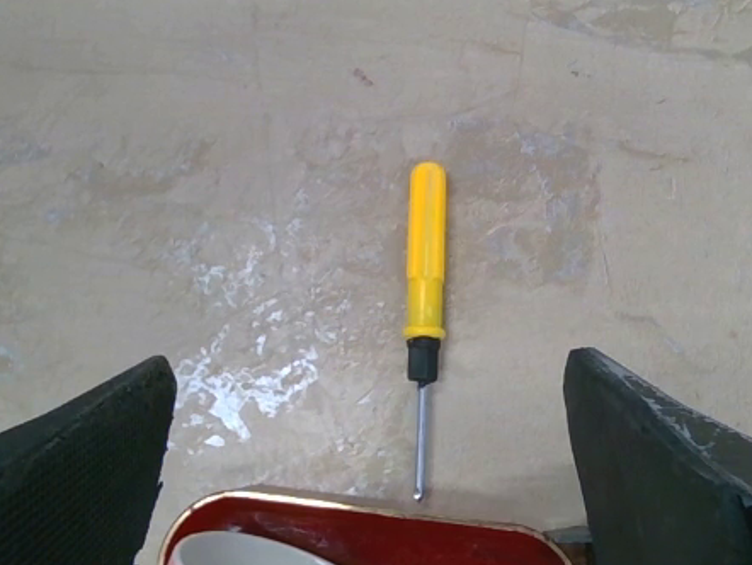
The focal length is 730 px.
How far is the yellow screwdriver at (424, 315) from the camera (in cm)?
31.9
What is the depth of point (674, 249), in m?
0.33
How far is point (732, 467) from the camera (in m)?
0.09
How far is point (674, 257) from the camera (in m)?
0.33
